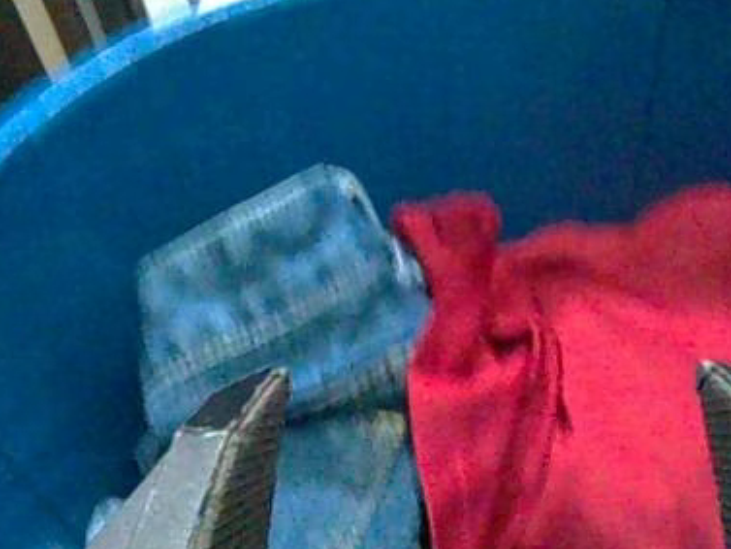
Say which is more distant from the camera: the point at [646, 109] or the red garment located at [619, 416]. The point at [646, 109].
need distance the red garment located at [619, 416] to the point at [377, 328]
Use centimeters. Approx. 8.5 cm.
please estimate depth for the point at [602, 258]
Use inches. Approx. 12.1 in.
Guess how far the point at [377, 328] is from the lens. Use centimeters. Approx. 27.3 cm.
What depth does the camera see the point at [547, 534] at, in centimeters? Approx. 22.8 cm.
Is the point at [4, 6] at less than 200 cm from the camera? Yes.
